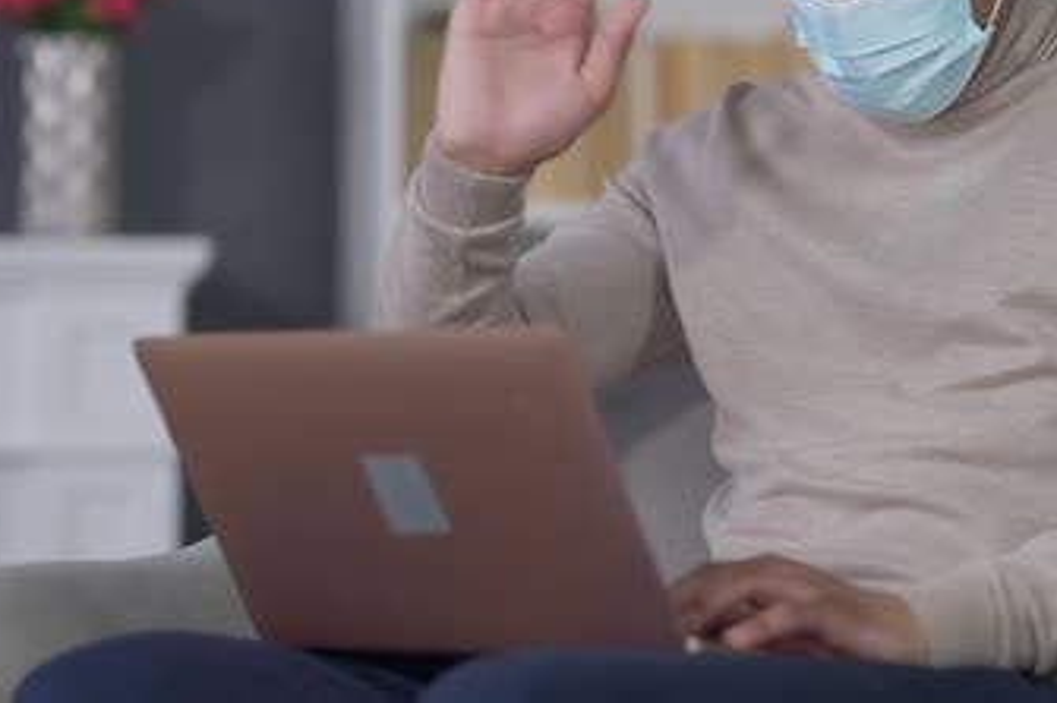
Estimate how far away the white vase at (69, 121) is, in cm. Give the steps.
Edge pixels: (69, 31), (69, 236)
Real span ≈ 27.4 cm
Apparent span = 236 - 31 = 205 px
Focal length ≈ 2900 px
Distance from the camera = focal length * real span / apparent span = 2900 * 27.4 / 205 = 387.6 cm
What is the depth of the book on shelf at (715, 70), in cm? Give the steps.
Edge pixels: (652, 109), (800, 52)
Real span ≈ 21.7 cm
Apparent span = sqrt((800 - 652)^2 + (109 - 52)^2) = 159 px
Distance from the camera = focal length * real span / apparent span = 2900 * 21.7 / 159 = 395.8 cm
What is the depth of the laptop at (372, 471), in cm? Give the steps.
Edge pixels: (136, 342), (675, 645)
Real span ≈ 36.4 cm
Apparent span = sqrt((675 - 136)^2 + (645 - 342)^2) = 618 px
Distance from the camera = focal length * real span / apparent span = 2900 * 36.4 / 618 = 170.8 cm
